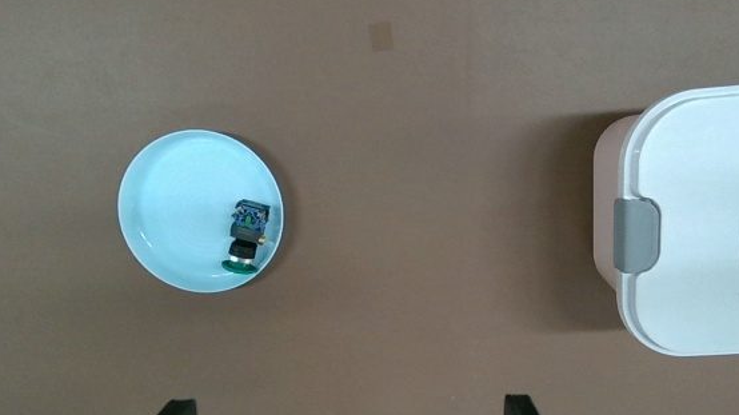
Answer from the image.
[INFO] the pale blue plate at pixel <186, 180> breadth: 18 centimeters
